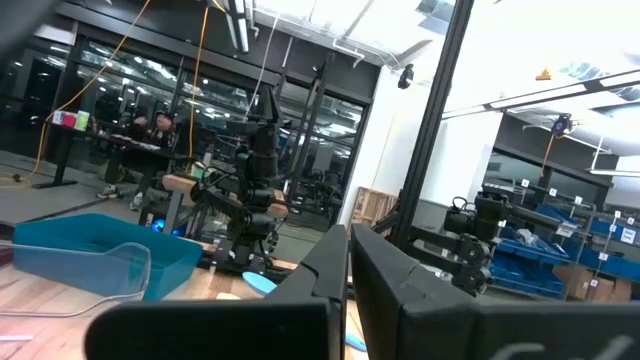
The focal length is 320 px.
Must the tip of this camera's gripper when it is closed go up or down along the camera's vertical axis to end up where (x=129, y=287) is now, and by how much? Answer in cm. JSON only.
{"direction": "down", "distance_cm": 13.9}

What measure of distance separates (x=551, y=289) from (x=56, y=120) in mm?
6728

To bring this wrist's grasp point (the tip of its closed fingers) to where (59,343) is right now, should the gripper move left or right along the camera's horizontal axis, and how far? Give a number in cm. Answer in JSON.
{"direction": "left", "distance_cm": 32.2}

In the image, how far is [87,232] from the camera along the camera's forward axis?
2.220 feet

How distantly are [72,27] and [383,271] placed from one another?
5.587 metres

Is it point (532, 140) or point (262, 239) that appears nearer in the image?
point (262, 239)

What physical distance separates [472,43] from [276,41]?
2.727 metres

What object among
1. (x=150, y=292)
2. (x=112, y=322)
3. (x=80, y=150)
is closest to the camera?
(x=112, y=322)

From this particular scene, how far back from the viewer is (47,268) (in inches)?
19.78

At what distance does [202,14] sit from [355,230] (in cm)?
529.1

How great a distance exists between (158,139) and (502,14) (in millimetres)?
4156

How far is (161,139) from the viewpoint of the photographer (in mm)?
4160

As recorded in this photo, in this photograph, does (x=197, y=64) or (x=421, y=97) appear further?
(x=421, y=97)

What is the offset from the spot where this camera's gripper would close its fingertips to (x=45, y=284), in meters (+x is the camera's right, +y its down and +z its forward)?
(-0.433, 0.136, 0.380)

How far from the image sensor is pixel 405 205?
80.8cm

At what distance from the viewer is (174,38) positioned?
445.1cm

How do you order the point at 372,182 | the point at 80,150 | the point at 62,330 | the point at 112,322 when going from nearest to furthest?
the point at 112,322
the point at 62,330
the point at 80,150
the point at 372,182

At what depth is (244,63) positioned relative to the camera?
4719mm

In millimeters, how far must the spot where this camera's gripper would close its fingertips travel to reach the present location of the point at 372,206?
5105

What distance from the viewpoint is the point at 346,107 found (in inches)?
202.03

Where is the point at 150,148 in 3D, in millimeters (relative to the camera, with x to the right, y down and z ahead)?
(-2134, -431, 4005)

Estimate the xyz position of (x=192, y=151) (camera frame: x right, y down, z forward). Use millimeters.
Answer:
(-1820, -445, 4537)

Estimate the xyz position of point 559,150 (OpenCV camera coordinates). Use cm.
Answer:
(366.2, -50.4, 494.2)

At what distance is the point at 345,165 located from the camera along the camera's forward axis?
513.3 centimetres

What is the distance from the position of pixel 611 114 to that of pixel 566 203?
1.427 m

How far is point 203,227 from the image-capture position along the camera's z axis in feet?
9.220
